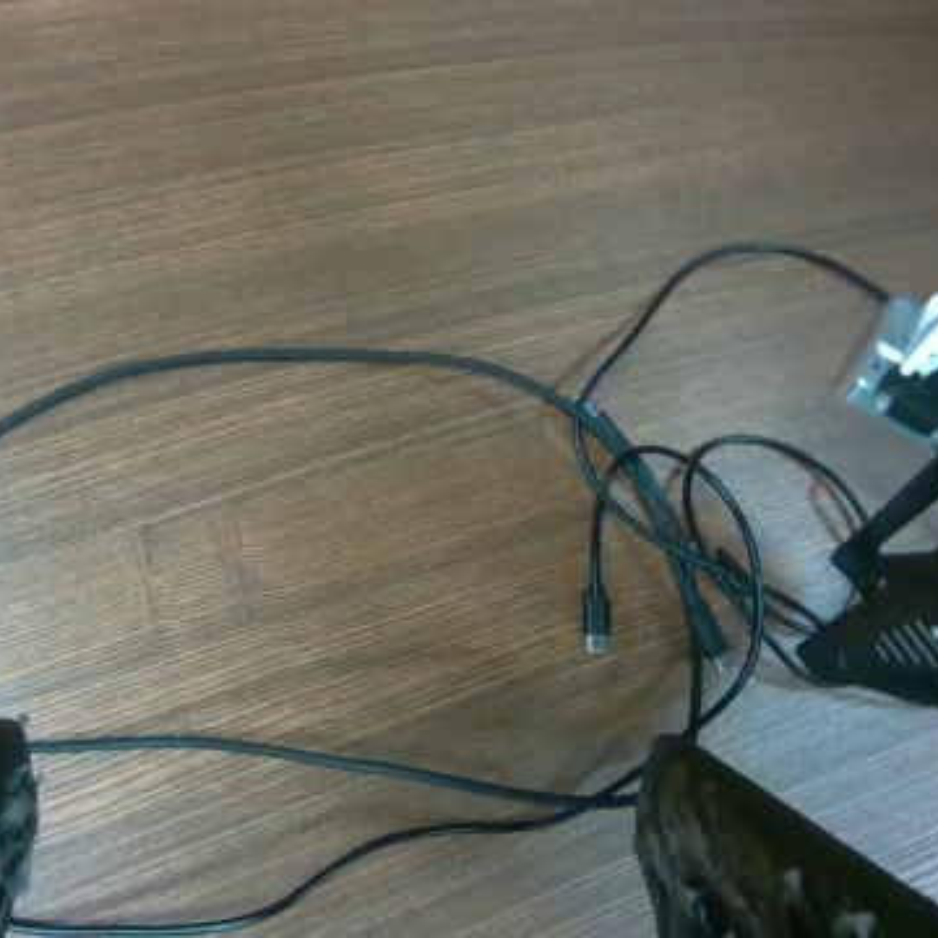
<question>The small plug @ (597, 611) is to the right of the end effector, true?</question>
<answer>yes</answer>
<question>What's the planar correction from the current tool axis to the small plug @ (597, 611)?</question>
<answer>Go 0.105 metres right and 0.137 metres down.</answer>
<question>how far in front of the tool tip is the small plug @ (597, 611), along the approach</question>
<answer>Estimated 0.222 metres.</answer>
